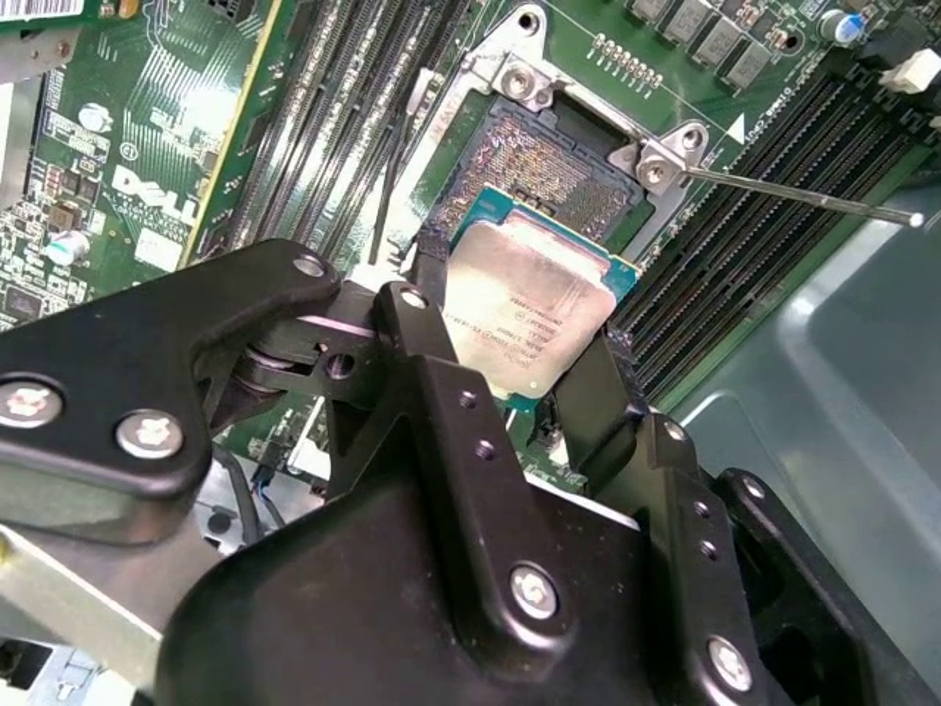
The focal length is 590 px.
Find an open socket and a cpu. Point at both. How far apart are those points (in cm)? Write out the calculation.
Open socket: at (543, 144), depth ≈ 16.4 cm
Cpu: at (532, 302), depth ≈ 14.3 cm
Offset across the image ≈ 4.6 cm
Depth offset = 16.4 − 14.3 = 2.1 cm
Straight-line distance = √(offset across the image² + depth offset²) = √(4.6² + 2.1²) = 5.1 cm
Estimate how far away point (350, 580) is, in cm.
6.0
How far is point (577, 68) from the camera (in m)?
0.155
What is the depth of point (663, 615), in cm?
7.3
